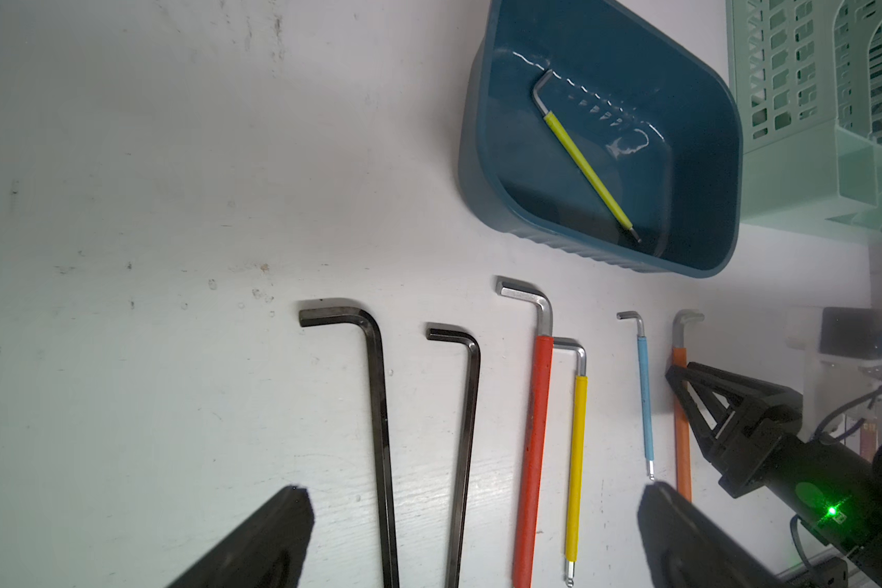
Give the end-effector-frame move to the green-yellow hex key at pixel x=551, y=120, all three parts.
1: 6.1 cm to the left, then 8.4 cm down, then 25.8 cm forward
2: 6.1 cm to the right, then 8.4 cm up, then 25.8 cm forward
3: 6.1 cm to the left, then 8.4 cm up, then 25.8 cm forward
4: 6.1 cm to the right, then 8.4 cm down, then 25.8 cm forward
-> 2
